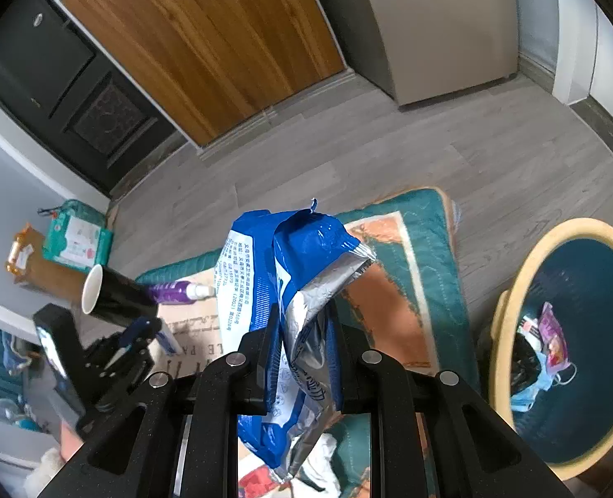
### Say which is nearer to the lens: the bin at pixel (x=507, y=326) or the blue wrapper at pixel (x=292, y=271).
the blue wrapper

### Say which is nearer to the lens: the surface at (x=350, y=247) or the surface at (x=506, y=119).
the surface at (x=350, y=247)

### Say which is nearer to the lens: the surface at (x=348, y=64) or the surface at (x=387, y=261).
the surface at (x=387, y=261)

